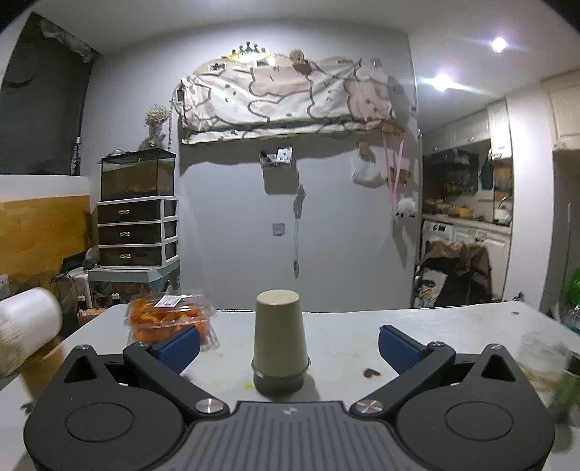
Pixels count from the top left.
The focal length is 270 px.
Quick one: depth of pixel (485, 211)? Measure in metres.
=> approximately 2.290 metres
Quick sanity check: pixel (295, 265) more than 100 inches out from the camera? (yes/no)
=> no
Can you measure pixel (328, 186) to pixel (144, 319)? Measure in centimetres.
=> approximately 92.9 centimetres
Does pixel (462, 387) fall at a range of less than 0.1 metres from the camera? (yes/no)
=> yes
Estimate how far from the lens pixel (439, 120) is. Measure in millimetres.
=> approximately 2214 millimetres
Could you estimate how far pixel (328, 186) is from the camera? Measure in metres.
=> approximately 1.126 metres
